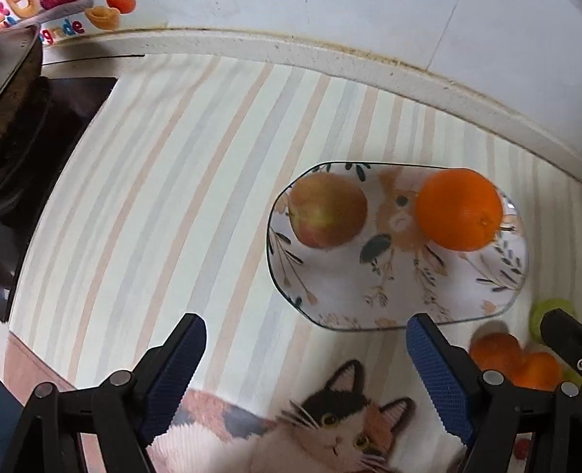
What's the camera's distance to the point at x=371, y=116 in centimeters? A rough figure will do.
34 cm

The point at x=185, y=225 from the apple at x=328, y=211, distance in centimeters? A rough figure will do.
15 cm

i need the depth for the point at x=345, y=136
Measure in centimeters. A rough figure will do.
33 cm

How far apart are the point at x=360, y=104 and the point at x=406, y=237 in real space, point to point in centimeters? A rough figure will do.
18 cm

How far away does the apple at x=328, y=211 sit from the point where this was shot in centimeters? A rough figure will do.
23 cm

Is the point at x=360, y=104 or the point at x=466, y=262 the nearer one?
The point at x=466, y=262

